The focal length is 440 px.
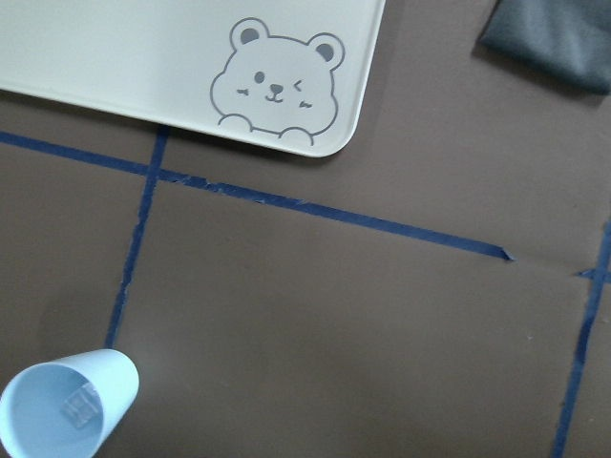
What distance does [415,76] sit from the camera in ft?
1.255

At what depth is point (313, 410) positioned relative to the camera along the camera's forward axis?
378 mm

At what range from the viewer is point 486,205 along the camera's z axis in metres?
0.378

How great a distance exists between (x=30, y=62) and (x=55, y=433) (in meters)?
0.316

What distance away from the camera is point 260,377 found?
0.380m

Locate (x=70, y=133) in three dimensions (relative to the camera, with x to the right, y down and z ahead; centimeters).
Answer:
(-21.0, -8.4, 39.1)

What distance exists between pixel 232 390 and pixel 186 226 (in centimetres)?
14.7

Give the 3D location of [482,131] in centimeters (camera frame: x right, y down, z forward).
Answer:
(15.1, -8.3, 37.9)

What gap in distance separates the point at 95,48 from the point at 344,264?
292 millimetres

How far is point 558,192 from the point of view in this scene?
1.233 ft

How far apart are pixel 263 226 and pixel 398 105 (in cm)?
15.7

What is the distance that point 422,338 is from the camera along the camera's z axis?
1.235 feet

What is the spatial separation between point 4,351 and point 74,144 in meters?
0.193

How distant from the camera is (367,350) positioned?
37.8cm

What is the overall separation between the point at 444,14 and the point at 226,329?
1.091 feet

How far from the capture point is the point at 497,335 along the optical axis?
374 millimetres

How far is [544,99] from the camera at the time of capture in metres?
0.379

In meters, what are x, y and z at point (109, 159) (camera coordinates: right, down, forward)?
(-0.174, -0.060, 0.389)
